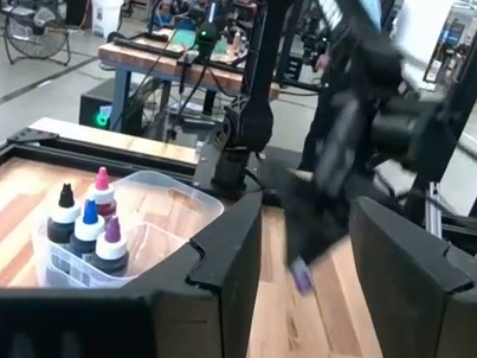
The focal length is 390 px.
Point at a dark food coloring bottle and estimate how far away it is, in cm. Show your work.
Pixel: (111, 253)
Edge pixels: (106, 272), (120, 227)
Span in pixels = √((120 − 106)² + (272 − 227)²) = 47 px
True span ≈ 4.4 cm
Distance from the camera = focal length × true span / span in pixels = 390 × 4.4 / 47 = 36.5 cm
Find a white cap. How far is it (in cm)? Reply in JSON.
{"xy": [88, 232], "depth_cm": 38.1}
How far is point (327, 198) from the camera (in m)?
0.389
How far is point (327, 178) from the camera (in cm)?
39.4
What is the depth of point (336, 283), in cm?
56.2
